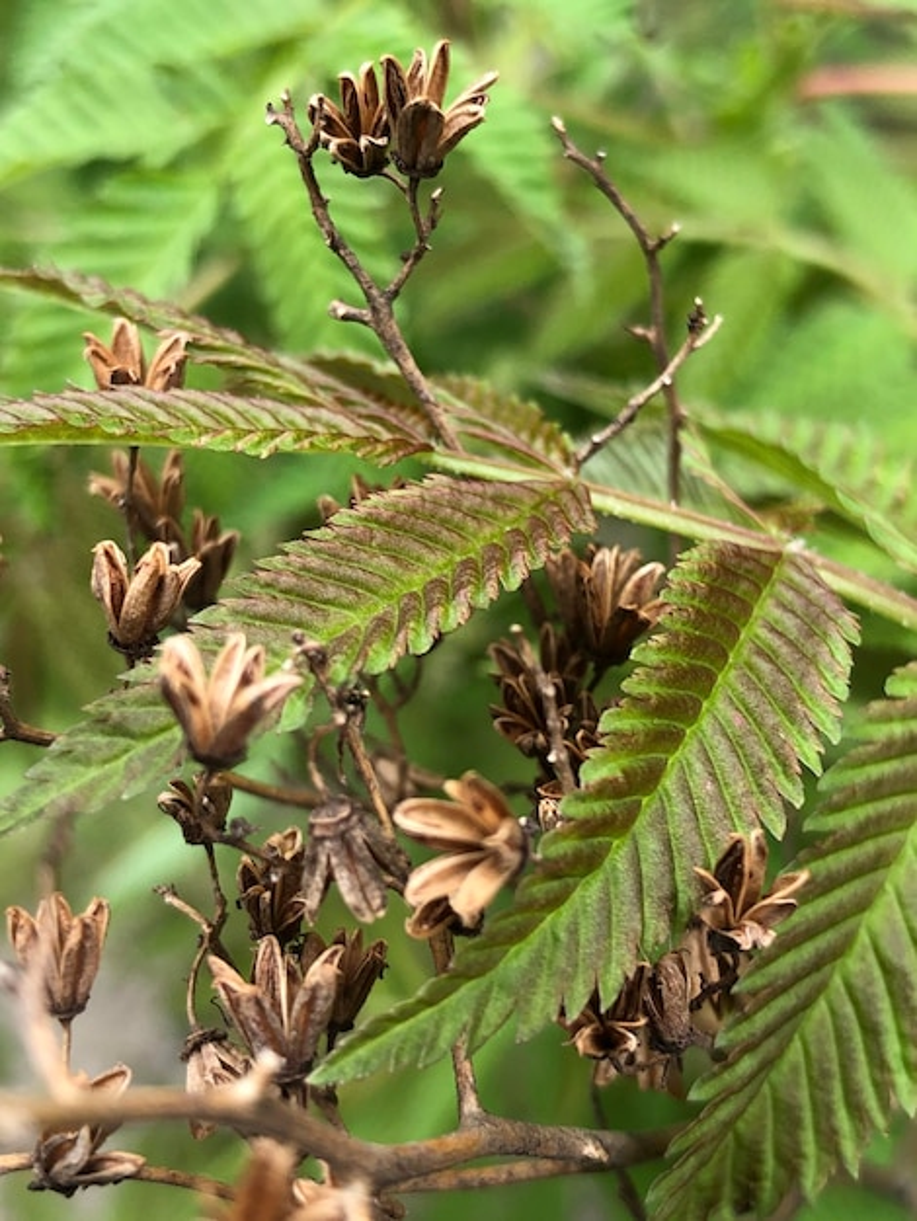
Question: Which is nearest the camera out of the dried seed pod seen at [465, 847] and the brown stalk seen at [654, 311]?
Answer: That would be the dried seed pod.

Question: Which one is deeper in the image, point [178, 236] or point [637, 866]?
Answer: My answer is point [178, 236].

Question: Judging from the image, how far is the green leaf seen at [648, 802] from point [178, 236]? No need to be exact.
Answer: Approximately 8cm.

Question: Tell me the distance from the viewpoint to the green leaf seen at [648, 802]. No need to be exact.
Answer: About 11cm from the camera.

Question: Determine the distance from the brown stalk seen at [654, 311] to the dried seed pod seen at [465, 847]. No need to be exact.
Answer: My estimate is 5cm.

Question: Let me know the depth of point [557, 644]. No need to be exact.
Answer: The depth is 13cm.

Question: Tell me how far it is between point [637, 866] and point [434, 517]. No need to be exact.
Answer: Estimated: 2cm.

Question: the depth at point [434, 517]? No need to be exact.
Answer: Around 12cm.

